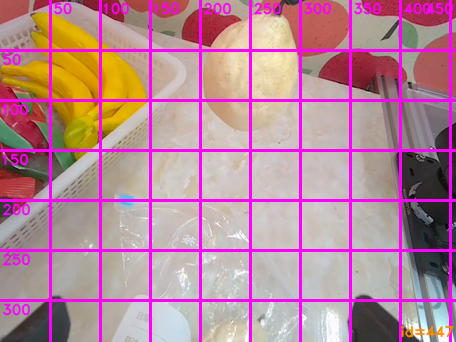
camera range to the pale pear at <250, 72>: 19.1 centimetres
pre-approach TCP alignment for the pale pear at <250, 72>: 2.4 centimetres right, then 3.7 centimetres up
